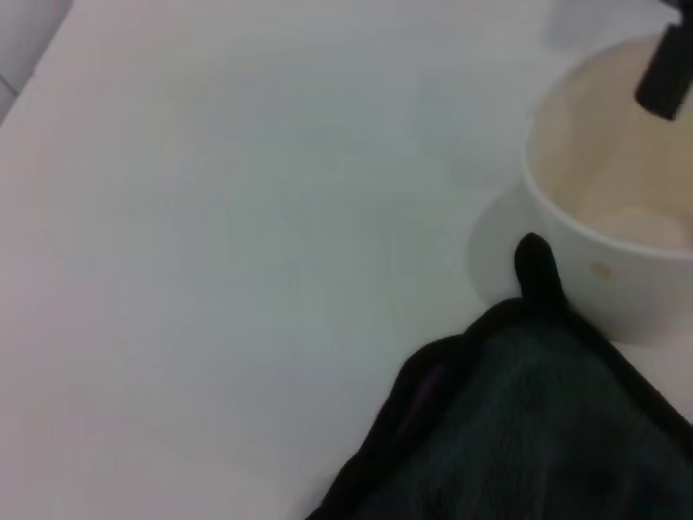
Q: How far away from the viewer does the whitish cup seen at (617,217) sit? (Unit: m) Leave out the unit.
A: 0.246
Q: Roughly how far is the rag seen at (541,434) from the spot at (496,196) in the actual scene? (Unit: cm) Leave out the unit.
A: 9.9
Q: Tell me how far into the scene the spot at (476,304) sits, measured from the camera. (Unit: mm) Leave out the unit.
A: 248
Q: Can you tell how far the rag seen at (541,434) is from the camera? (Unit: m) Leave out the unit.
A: 0.211
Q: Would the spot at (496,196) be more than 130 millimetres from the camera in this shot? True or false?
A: true
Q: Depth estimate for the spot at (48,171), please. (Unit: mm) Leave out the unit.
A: 343
